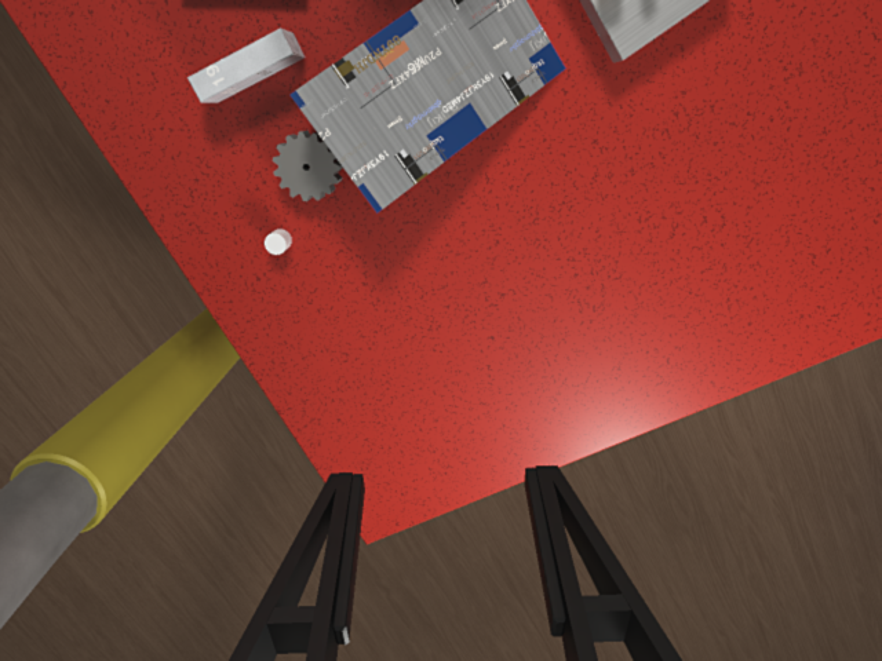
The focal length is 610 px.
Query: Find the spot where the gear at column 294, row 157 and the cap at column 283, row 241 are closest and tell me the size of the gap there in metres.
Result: 0.032
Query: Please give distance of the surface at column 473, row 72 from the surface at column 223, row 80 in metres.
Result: 0.172
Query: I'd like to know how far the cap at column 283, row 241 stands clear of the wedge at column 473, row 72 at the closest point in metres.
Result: 0.083
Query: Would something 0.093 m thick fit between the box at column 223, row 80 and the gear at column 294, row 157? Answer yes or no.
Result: no
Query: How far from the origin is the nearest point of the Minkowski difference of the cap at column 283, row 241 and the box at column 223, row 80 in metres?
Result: 0.102
